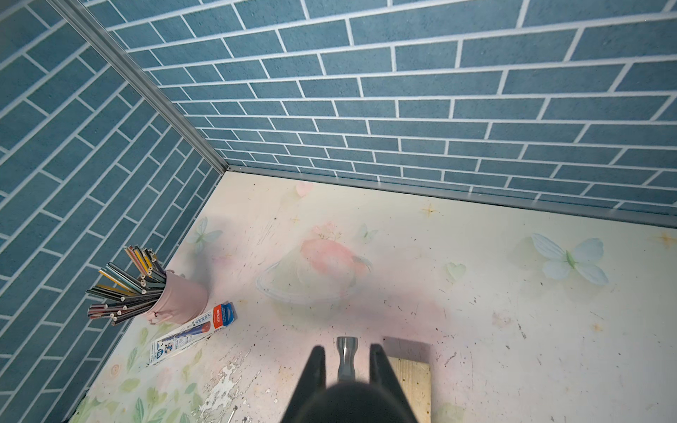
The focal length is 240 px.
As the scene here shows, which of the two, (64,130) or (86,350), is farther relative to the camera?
(86,350)

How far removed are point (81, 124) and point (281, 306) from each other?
22.53 inches

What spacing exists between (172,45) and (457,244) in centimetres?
69.6

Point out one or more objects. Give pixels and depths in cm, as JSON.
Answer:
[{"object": "pale wooden block", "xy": [411, 376], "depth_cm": 37.0}, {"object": "flat pen box", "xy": [194, 331], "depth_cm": 52.5}]

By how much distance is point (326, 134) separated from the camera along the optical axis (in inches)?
21.84

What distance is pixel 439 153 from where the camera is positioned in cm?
48.9

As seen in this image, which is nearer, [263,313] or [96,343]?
[263,313]

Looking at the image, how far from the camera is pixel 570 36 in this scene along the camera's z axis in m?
0.280

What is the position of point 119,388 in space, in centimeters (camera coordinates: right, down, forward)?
(-49.5, 34.9, 52.6)

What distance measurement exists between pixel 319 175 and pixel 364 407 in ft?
2.121

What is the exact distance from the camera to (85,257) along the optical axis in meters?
0.549

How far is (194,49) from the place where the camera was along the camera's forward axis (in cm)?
47.8

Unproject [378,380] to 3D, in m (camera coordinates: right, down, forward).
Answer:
(0.012, 0.051, 0.081)

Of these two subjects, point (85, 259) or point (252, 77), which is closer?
point (252, 77)

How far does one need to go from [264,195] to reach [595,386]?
74.3 centimetres

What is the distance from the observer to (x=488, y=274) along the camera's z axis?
1.465 ft

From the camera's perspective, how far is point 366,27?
1.125ft

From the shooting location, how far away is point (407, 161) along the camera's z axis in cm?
54.1
